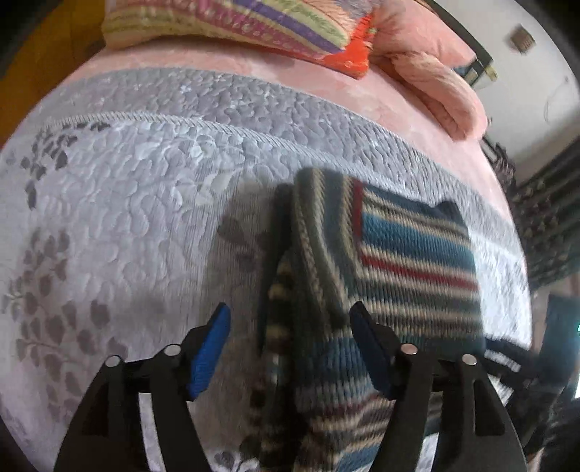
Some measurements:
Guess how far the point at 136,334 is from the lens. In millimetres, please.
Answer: Approx. 135 mm.
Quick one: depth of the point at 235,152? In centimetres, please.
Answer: Approx. 21.9 cm.
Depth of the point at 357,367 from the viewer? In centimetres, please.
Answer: Approx. 11.1 cm.
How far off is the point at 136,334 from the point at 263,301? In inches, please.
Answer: Approx. 4.4 in.
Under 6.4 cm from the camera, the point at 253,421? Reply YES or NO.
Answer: NO.
